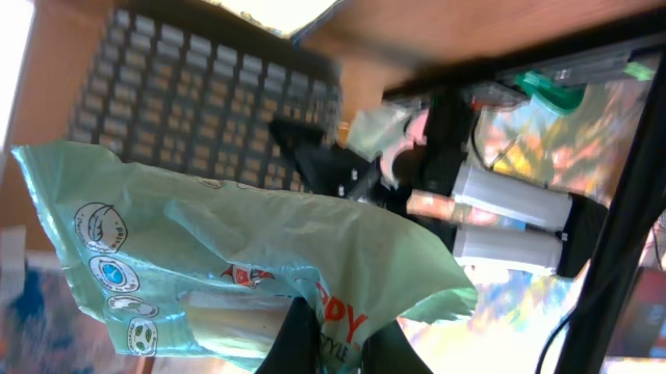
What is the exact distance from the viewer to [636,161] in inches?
9.30

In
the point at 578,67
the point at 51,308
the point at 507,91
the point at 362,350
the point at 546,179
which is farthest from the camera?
the point at 546,179

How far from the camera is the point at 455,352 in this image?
123.9cm

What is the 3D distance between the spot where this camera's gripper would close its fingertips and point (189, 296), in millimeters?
44

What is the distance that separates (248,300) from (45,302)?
0.879m

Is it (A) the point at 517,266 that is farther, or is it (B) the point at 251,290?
(A) the point at 517,266

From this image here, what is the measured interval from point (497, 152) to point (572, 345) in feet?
3.533

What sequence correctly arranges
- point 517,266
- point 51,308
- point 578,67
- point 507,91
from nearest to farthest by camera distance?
point 578,67 < point 507,91 < point 517,266 < point 51,308

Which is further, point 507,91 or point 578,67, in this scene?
point 507,91

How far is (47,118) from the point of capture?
78.4cm

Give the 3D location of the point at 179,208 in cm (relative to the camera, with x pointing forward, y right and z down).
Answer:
(9.1, -4.1, 0.6)

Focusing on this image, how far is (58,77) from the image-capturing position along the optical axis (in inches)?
30.85

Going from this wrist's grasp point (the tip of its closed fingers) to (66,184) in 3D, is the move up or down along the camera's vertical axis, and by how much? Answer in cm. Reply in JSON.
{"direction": "up", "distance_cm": 3.5}

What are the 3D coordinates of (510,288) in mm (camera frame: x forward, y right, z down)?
(1271, 684, 390)

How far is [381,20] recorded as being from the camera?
0.346 metres

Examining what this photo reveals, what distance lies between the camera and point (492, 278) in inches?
48.74

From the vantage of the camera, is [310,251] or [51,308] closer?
[310,251]

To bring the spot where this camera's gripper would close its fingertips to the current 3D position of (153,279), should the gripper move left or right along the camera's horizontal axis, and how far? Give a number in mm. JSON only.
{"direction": "left", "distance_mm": 52}

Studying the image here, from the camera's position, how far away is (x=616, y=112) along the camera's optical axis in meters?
1.338

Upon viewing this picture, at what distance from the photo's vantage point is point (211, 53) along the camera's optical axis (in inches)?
18.08

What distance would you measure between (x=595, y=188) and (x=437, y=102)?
1329 millimetres

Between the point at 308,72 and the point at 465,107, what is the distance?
0.233 metres

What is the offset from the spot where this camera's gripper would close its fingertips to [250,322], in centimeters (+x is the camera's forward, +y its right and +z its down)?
(0.6, -2.4, 0.6)

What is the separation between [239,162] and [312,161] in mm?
171

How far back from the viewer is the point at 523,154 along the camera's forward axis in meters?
1.246

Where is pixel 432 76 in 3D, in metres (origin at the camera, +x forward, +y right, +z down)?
(0.474, 0.144, -0.154)

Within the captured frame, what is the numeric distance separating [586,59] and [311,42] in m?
0.321
